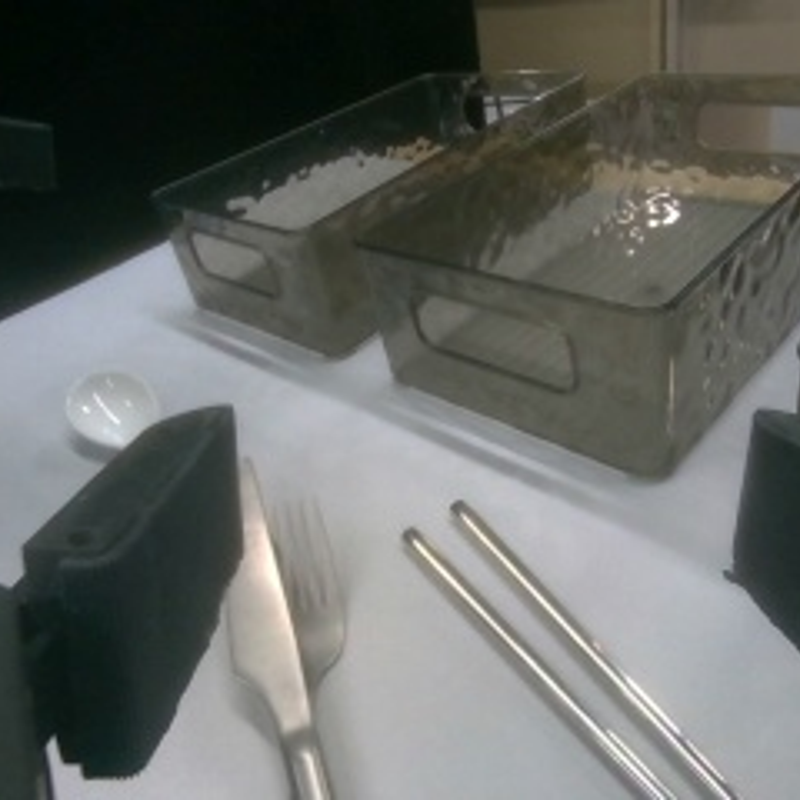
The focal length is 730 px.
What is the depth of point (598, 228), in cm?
45.8
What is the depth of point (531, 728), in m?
0.208
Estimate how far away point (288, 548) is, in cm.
28.4
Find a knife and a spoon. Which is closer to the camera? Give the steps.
Knife: at (258, 611), depth ≈ 23.6 cm
Spoon: at (111, 401), depth ≈ 37.4 cm
Comparison: 23.6 < 37.4
Answer: knife
